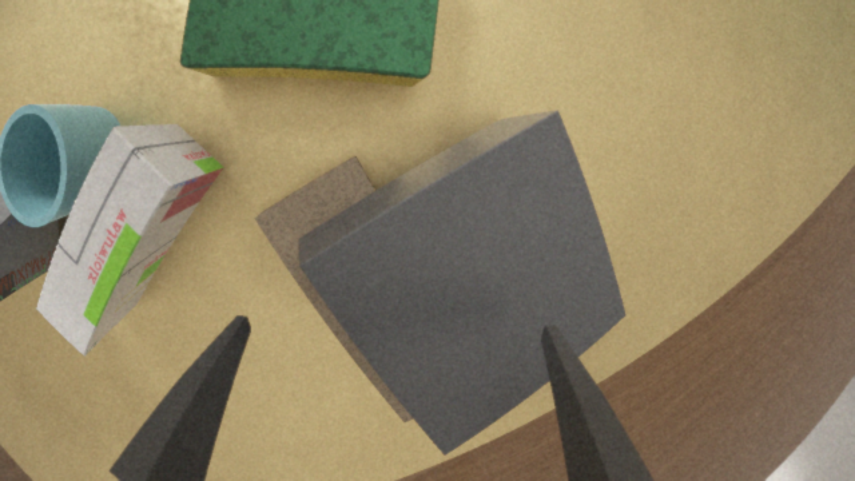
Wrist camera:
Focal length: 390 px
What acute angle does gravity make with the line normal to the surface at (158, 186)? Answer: about 1 deg
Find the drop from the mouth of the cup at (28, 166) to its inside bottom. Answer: about 1.9 inches
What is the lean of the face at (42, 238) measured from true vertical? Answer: about 0 deg
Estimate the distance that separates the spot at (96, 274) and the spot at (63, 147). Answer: about 2.0 inches
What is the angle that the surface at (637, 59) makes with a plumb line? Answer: about 90 deg
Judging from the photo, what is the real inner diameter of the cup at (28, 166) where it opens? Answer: about 1.7 inches
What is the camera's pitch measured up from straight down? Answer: about 19 deg
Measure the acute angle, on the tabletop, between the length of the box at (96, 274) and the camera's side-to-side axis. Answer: about 46 deg
